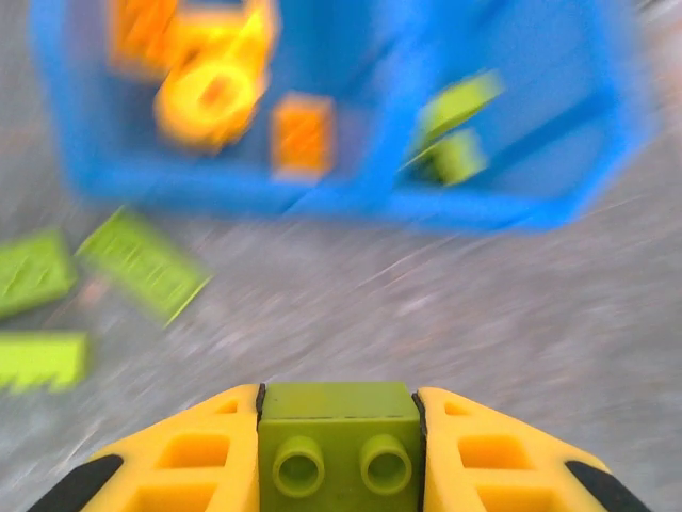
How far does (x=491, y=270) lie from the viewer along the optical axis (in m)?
0.329

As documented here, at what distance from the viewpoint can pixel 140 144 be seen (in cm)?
25.9

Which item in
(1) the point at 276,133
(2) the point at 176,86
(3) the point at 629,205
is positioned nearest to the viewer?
(2) the point at 176,86

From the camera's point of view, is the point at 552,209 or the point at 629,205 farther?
the point at 629,205

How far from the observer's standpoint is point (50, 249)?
224mm

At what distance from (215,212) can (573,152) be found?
0.239 m

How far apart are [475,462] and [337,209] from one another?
7.36 inches

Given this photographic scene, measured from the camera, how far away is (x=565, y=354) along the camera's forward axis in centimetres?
33.6

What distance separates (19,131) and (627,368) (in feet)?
1.565

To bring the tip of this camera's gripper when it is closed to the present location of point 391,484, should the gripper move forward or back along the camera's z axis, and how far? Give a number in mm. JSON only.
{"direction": "back", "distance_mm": 27}

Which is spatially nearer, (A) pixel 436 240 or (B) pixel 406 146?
(B) pixel 406 146

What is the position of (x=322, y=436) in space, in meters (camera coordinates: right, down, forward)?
(-0.002, 0.031, 0.073)

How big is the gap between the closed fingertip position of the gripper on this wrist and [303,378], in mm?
178

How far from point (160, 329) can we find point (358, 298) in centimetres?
12.7

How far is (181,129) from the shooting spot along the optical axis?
238 mm

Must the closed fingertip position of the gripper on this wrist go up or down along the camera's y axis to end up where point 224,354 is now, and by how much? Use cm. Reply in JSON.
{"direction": "down", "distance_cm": 2.4}

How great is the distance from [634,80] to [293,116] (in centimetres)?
39.1

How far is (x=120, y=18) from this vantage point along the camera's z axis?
220 mm

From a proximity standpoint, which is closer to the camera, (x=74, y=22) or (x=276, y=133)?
(x=74, y=22)

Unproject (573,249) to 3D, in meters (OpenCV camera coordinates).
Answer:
(0.207, -0.007, 0.362)

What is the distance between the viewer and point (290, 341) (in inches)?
10.54

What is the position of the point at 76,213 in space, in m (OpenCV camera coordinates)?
(-0.152, -0.025, 0.243)

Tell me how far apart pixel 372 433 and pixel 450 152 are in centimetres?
25.6

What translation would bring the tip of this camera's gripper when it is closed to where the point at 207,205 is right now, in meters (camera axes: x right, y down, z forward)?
(-0.073, -0.064, 0.141)

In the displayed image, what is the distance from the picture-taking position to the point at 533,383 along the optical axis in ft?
1.051

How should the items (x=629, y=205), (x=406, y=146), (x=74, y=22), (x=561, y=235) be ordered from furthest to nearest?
(x=629, y=205)
(x=561, y=235)
(x=406, y=146)
(x=74, y=22)

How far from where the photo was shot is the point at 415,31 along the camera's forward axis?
0.205m
